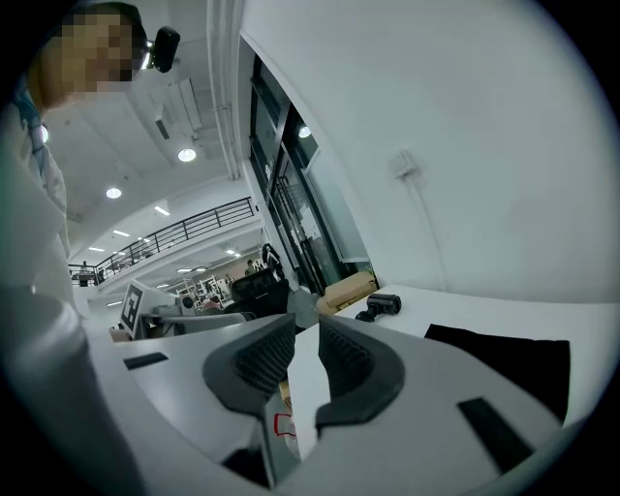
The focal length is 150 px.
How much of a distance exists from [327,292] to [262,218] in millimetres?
3993

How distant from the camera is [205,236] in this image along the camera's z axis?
4.32 metres

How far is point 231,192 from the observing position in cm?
480.8

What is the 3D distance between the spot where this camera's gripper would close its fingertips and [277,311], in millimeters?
1127

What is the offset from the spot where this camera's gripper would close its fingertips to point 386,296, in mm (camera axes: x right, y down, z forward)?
(308, 147, 377)

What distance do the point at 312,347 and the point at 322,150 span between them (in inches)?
40.09

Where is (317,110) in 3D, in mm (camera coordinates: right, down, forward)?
(78, -808, 718)

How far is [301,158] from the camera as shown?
187.7 cm

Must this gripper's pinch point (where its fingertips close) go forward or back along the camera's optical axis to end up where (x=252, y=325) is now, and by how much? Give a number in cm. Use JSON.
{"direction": "back", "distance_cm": 2.0}

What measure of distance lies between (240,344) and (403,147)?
0.68 metres

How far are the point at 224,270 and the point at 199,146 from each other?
4.21m

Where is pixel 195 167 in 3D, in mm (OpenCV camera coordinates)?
(-3750, -2598, 4010)

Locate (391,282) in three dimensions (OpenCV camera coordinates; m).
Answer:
(0.464, 0.211, 0.699)

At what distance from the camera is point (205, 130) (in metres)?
3.10

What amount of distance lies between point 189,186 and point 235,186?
166.5cm

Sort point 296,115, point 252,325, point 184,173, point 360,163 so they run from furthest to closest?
point 184,173 > point 296,115 > point 360,163 > point 252,325

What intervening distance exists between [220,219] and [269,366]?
5.47m

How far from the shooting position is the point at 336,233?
5.750 ft

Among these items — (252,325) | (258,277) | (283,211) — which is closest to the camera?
(252,325)

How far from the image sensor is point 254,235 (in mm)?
4927

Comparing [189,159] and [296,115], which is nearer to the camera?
[296,115]

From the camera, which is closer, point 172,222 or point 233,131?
point 233,131

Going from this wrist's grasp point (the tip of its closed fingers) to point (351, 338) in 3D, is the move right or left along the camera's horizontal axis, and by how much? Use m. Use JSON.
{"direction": "right", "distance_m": 0.034}

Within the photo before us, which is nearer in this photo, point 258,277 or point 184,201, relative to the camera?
point 258,277

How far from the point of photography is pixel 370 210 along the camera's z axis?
2.269 ft

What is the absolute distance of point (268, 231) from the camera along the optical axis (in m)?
4.25

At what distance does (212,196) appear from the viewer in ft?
15.13
